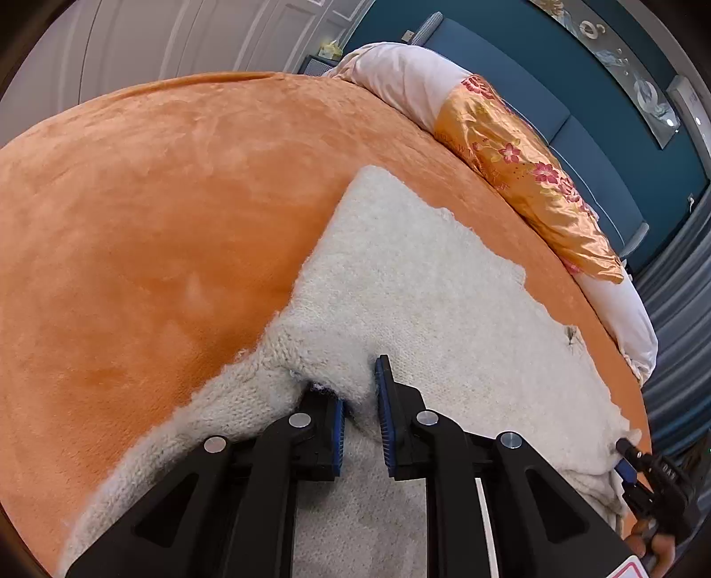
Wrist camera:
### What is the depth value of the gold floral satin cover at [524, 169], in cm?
56.1 cm.

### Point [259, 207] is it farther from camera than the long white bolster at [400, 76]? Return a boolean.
false

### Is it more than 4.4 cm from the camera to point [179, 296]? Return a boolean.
true

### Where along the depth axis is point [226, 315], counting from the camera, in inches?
Approximately 4.1 in.

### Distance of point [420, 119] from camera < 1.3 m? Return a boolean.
true

